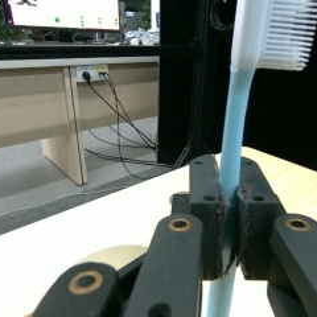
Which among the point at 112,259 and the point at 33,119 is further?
the point at 33,119

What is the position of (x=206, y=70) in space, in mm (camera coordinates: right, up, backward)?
(213, 385, -1238)

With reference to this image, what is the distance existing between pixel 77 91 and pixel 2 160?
2.694 ft

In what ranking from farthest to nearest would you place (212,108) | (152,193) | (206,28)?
(212,108)
(206,28)
(152,193)

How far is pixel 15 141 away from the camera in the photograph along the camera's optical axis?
4.398 ft

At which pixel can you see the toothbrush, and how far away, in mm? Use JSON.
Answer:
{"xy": [234, 132], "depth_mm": 81}

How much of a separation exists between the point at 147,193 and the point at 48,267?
0.551 feet

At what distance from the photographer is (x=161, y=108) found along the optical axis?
1.35 meters

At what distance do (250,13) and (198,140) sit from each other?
1309 mm

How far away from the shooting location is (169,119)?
1382 millimetres

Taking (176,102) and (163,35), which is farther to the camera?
(176,102)

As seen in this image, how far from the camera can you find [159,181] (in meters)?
0.46

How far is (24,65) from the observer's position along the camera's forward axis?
1237 mm

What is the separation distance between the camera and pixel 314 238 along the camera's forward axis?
0.06 m

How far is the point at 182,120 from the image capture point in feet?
4.54

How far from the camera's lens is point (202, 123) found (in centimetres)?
133.5

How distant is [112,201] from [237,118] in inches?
13.84

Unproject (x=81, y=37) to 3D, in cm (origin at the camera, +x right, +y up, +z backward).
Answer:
(-43.1, 68.7, -169.8)
